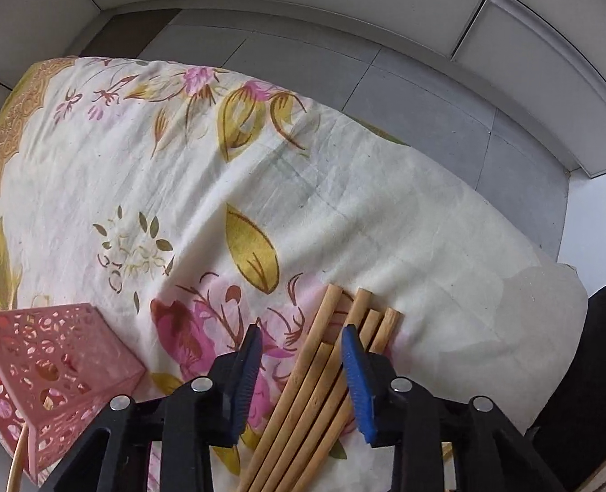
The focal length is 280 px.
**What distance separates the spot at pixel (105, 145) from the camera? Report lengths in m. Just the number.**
0.166

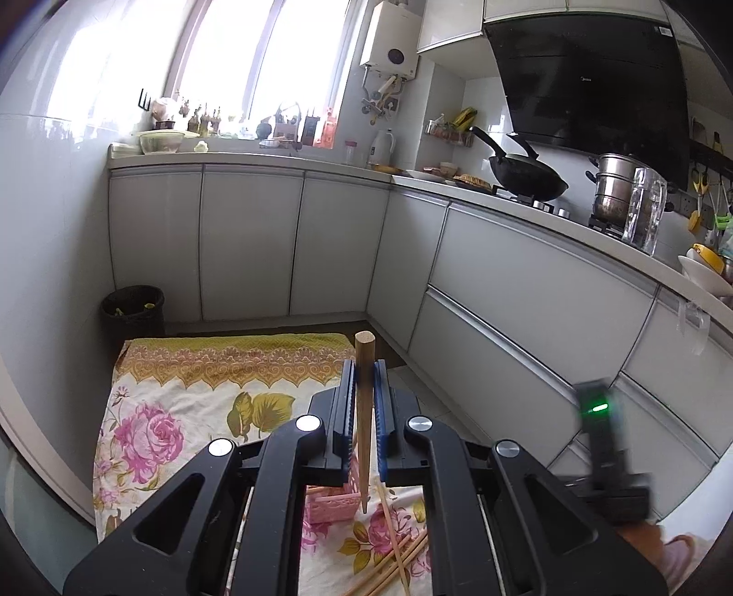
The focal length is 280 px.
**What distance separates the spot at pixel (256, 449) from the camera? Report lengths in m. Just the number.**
0.072

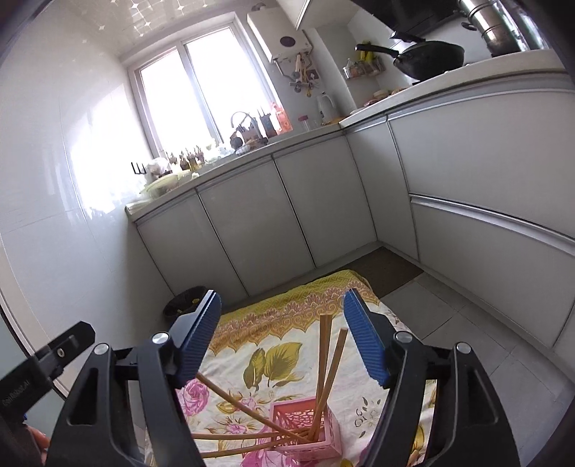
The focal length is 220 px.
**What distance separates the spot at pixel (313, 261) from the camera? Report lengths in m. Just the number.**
1.200

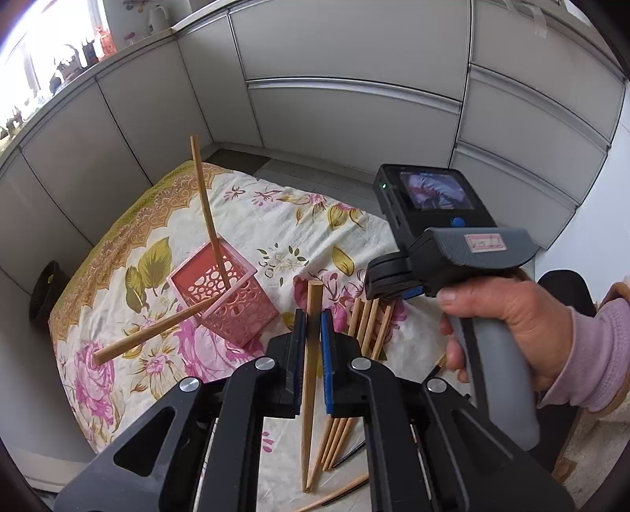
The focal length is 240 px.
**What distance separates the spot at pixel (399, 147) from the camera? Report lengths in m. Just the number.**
0.633

